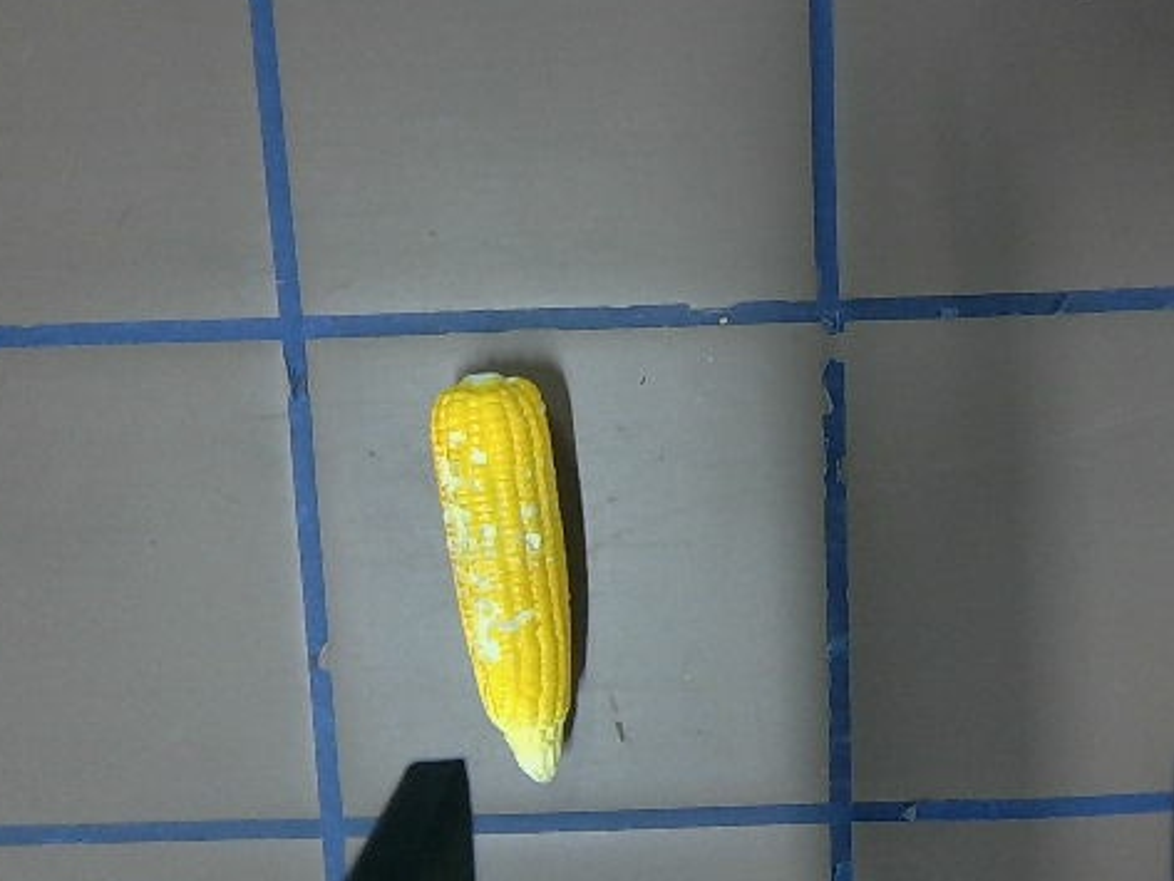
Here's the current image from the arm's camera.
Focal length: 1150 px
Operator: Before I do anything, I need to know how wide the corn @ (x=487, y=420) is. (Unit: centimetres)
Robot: 4.7 cm
